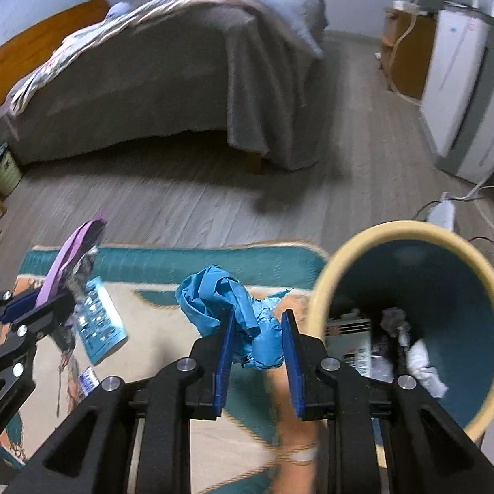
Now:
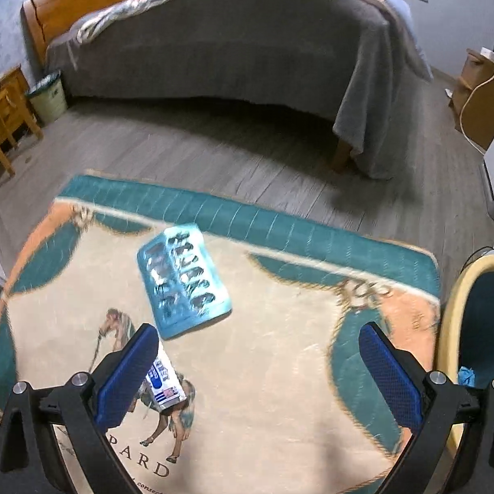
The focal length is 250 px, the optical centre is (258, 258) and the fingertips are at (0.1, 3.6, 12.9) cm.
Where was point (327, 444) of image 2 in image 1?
[213, 436]
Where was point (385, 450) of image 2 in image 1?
[264, 442]
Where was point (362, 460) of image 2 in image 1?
[245, 451]
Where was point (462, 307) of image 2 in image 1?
[328, 293]
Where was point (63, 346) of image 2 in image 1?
[39, 385]
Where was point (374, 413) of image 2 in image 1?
[245, 409]
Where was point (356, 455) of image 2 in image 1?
[239, 446]
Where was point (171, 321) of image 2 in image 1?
[94, 352]
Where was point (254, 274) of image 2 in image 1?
[139, 306]
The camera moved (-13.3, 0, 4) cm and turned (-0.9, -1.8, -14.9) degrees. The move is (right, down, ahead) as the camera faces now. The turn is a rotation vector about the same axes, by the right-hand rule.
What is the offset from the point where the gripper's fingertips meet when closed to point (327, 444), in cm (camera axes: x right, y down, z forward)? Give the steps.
Same point in image 1: (213, 436)
Lens distortion: too large to triangulate
Depth ≈ 14.9 cm
Right of the camera ≈ 5.3 cm
Down from the camera ≈ 14.5 cm
Offset = (right, down, depth) - fingertips = (5.3, 14.5, 14.9) - (0.1, 3.6, 12.9) = (5.2, 10.9, 2.0) cm
Would closing now pinch that exact spot? no
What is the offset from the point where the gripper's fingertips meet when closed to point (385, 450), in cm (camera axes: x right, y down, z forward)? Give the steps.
Same point in image 1: (264, 442)
Lens distortion: too large to triangulate
Depth ≈ 13.8 cm
Right of the camera ≈ 10.3 cm
Down from the camera ≈ 15.6 cm
Offset = (right, down, depth) - fingertips = (10.3, 15.6, 13.8) - (0.1, 3.6, 12.9) = (10.2, 12.0, 0.9) cm
Would closing now pinch that exact spot? no
